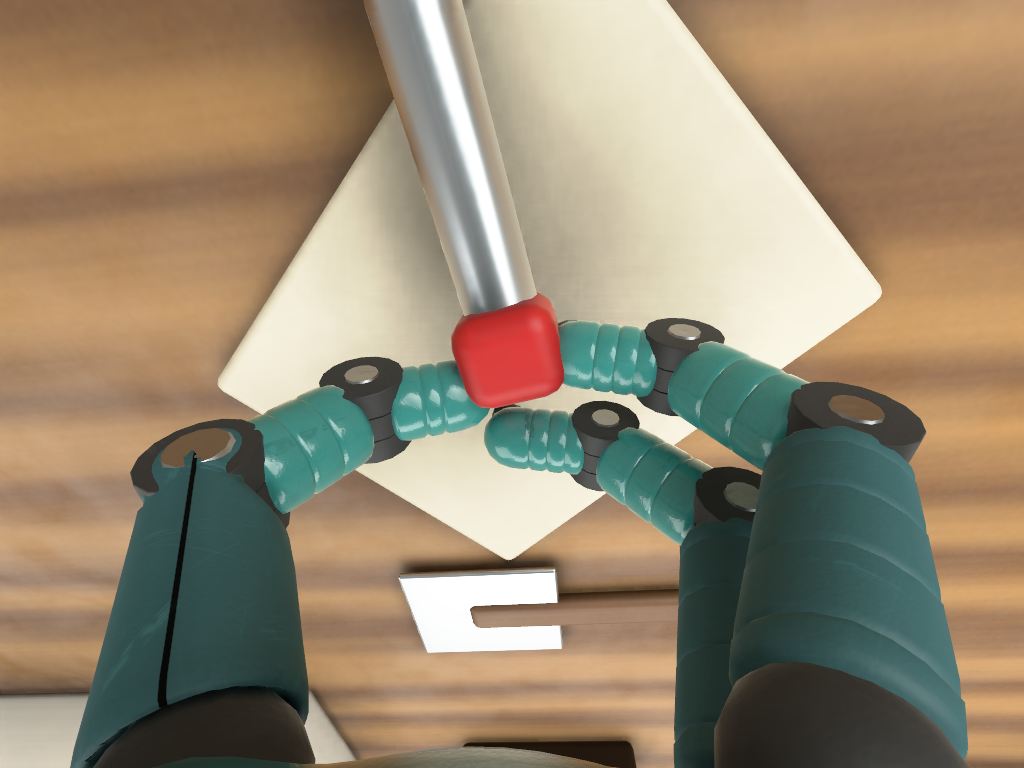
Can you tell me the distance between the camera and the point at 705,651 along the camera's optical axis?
2.54 inches

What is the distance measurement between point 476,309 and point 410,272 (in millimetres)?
36

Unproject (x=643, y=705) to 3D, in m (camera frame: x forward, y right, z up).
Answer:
(0.266, 0.077, -0.187)

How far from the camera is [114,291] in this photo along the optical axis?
140 millimetres

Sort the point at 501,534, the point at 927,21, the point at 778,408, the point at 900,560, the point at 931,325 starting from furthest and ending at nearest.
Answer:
the point at 501,534 > the point at 931,325 > the point at 927,21 > the point at 778,408 > the point at 900,560

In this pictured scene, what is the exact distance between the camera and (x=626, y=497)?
0.326ft

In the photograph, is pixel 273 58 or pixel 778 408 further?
pixel 273 58

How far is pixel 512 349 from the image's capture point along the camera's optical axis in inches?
3.77

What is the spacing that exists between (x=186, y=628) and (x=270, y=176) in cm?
11.2

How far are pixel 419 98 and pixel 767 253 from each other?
3.67 inches

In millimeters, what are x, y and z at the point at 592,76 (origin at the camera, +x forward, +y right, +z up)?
(101, 18, 68)

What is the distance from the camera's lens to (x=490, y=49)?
9.9 centimetres

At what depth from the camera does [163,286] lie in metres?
0.14

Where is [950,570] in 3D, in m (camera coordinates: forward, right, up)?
(0.196, 0.188, -0.080)

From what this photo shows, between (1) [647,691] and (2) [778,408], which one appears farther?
(1) [647,691]

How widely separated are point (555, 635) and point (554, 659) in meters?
0.03

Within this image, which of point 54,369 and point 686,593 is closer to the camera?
point 686,593

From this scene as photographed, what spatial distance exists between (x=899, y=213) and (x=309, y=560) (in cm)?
24.5

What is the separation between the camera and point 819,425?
6.8 cm

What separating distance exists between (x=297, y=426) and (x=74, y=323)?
11.8 cm

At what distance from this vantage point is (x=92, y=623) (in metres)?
0.24

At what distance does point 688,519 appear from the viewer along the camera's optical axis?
8.9cm

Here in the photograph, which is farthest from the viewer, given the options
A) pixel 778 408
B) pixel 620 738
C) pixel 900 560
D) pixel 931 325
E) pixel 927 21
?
pixel 620 738
